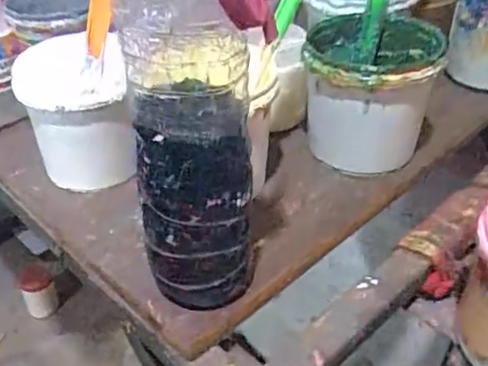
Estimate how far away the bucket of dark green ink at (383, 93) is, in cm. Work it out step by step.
Edge pixels: (362, 13), (362, 175)
Real span ~ 16.5 cm
Span in the image = 175 - 13 = 162 px
Focal length ~ 570 px
Distance = focal length * real span / span in the image = 570 * 16.5 / 162 = 58.1 cm
